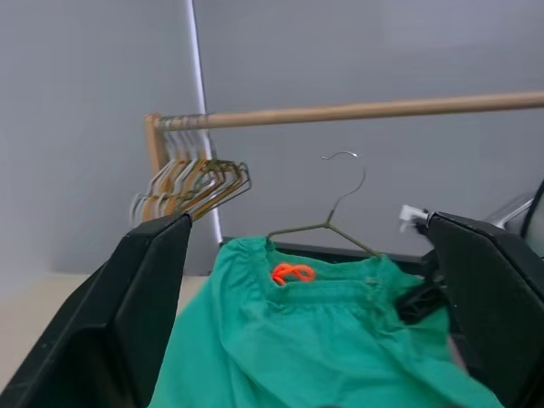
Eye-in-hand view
How far are the spot at (189, 55) and the wooden rail seen at (376, 111) from each other (metres)? Roughly is fine. Use a full sentence. -> Taking depth into account, the spot at (189, 55) and the wooden rail seen at (376, 111) are 0.93m apart.
Camera-to-spot at (189, 55) range (metres)? Roughly is fine. Use a full sentence. -> In this image, the depth of the spot at (189, 55) is roughly 1.29m.
Which one is more in the foreground, the spot at (171, 164) or the wooden rail seen at (376, 111)? Use a full sentence. -> From the camera's viewpoint, the closer of the spot at (171, 164) and the wooden rail seen at (376, 111) is the wooden rail seen at (376, 111).
Camera-to-spot at (35, 362) range (metres)? Roughly is fine. Tell me briefly. -> The spot at (35, 362) is at a depth of 0.06m.
